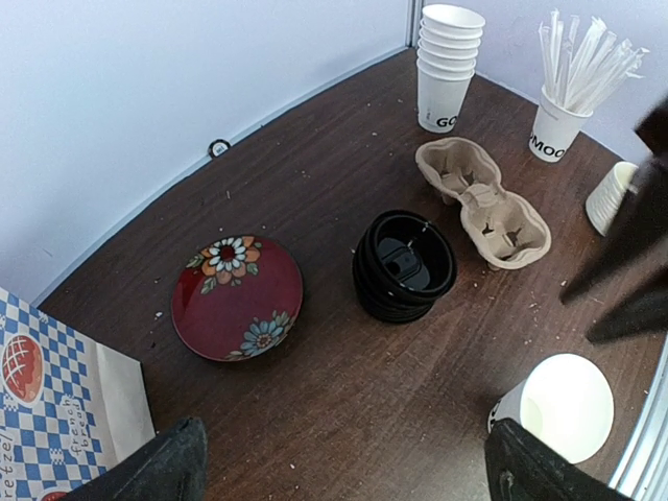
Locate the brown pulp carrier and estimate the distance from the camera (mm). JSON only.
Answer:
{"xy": [484, 201], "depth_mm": 404}

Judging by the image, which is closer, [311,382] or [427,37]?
[311,382]

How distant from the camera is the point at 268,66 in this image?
0.531m

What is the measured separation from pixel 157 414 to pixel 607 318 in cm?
40.6

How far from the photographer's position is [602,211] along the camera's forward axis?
40.3cm

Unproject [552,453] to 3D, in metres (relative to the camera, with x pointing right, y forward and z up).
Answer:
(0.051, 0.067, -0.047)

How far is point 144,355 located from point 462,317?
370 millimetres

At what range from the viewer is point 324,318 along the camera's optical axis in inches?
14.88

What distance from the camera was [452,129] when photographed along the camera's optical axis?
1.770 ft

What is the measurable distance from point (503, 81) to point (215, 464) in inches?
32.74

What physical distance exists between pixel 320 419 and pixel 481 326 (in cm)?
19.9

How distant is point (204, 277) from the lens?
15.76 inches

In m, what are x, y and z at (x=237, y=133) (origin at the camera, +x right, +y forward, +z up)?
(-0.188, 0.575, 0.226)

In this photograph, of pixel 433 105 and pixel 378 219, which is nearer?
pixel 378 219

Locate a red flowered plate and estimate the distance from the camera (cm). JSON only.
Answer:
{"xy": [237, 297], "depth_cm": 38.7}

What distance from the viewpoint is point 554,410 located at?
21.7 centimetres

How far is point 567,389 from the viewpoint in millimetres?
226

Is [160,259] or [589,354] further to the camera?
[160,259]

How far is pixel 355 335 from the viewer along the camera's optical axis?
0.367 m
